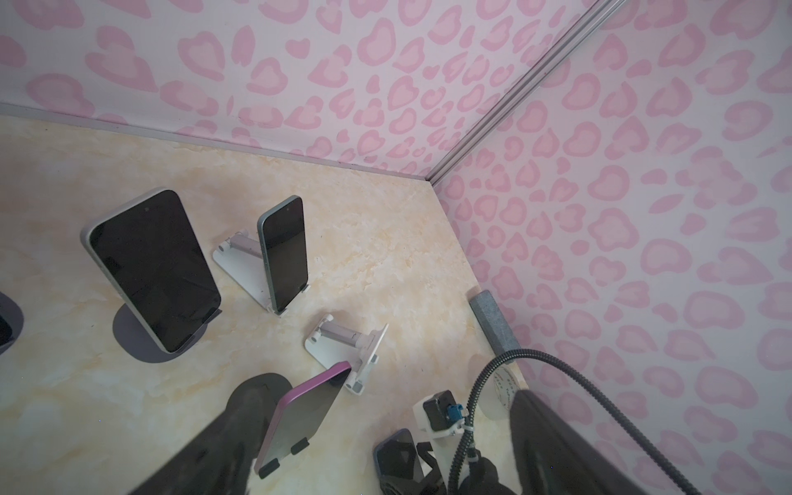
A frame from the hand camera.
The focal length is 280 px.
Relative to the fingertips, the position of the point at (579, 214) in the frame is higher.
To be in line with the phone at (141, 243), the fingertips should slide 19.5 centimetres left.
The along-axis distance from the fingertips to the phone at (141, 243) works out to 13.6 centimetres.
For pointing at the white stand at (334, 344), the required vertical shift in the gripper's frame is down.
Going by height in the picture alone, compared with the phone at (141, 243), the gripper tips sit lower.
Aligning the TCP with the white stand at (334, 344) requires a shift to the left.
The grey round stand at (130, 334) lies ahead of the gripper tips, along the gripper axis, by 16.7 centimetres.
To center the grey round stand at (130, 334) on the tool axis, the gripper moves 28.0 centimetres left and 12.8 centimetres down.
